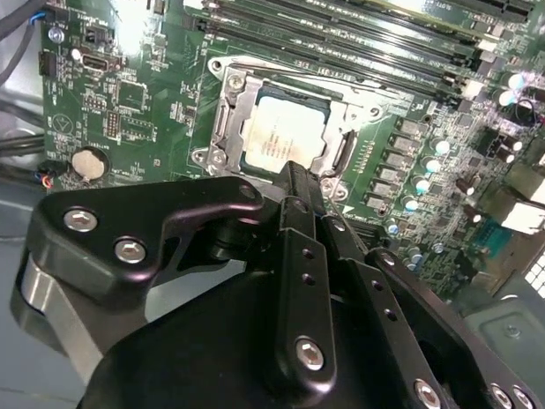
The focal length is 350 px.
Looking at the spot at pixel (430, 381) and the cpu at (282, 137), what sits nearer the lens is the spot at pixel (430, 381).
